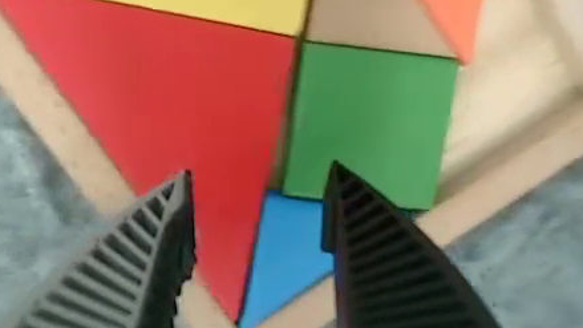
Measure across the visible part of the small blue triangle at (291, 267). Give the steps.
Real size ≈ 1.8 cm
Edges: (254, 260), (325, 275)
Size in pixels = √((325 − 254)² + (275 − 260)²) = 73 px
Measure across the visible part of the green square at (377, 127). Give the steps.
Real size ≈ 3.6 cm
Edges: (291, 115), (444, 138)
Size in pixels = √((444 − 291)² + (138 − 115)²) = 155 px
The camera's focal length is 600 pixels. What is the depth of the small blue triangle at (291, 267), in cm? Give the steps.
Depth = focal length × real size / size in pixels = 600 × 1.8 / 73 = 14.8 cm
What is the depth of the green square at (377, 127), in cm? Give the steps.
Depth = focal length × real size / size in pixels = 600 × 3.6 / 155 = 13.9 cm
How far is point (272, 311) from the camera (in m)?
0.146
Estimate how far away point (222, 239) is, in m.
0.143
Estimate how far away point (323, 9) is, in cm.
13.4
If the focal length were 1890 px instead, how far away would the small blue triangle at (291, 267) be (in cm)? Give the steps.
Depth = focal length × real size / size in pixels = 1890 × 1.8 / 73 = 46.6 cm
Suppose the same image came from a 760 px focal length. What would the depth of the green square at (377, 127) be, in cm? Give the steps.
Depth = focal length × real size / size in pixels = 760 × 3.6 / 155 = 17.7 cm
